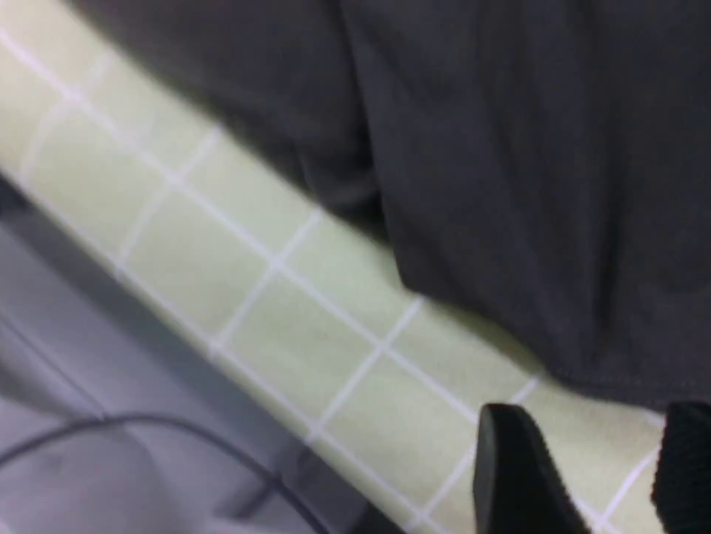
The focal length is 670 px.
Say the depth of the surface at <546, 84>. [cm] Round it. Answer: 22 centimetres
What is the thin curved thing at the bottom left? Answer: It looks like a dark cable.
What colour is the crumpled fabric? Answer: The fabric is a very dark grey, close to black.
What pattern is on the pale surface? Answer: A grid of white lines
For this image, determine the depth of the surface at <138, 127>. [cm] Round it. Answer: 25 centimetres
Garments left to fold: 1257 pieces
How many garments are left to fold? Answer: There are 1257 pieces left to fold.
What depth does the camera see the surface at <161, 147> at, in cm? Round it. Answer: 25 centimetres
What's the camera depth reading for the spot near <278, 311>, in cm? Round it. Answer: 25 centimetres
